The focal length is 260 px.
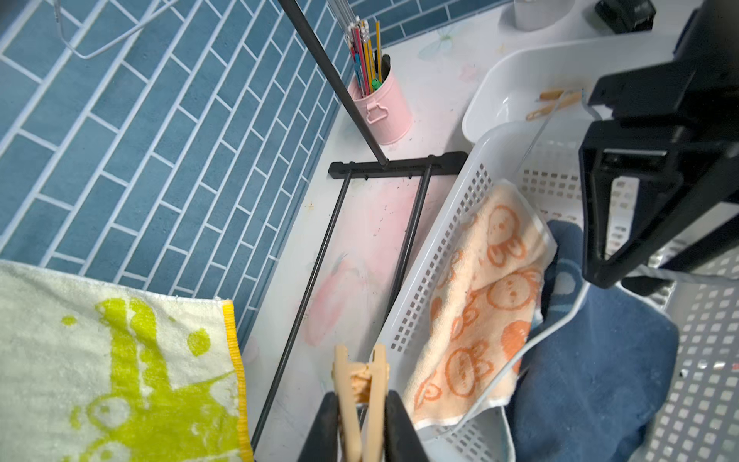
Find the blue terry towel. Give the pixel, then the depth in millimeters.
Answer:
(599, 361), 241 millimeters

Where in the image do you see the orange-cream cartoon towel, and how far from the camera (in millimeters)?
[479,300], 297 millimeters

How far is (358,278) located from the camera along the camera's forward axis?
0.471m

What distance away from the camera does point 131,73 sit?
397 millimetres

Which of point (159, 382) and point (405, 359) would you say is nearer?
point (159, 382)

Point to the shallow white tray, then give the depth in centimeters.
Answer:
(500, 92), 44.7 centimeters

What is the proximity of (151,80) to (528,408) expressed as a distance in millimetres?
646

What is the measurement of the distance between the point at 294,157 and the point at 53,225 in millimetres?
426

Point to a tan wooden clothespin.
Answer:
(359, 379)

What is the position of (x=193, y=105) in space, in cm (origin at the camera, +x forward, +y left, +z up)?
(46.7, 31.4, 20.9)

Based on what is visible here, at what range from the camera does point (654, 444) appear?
0.686ft

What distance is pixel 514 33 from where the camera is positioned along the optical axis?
1.719 ft

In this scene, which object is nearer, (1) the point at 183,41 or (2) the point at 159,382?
(2) the point at 159,382

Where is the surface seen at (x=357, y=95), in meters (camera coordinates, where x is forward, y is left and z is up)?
(0.501, 0.025, 0.236)

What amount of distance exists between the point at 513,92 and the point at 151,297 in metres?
0.583

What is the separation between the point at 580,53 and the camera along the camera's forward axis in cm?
38.1

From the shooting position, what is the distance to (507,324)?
0.258 m

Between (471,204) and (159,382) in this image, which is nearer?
(159,382)

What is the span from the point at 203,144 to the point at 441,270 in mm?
470

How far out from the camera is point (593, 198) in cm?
16.7

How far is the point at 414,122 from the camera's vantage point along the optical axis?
555mm
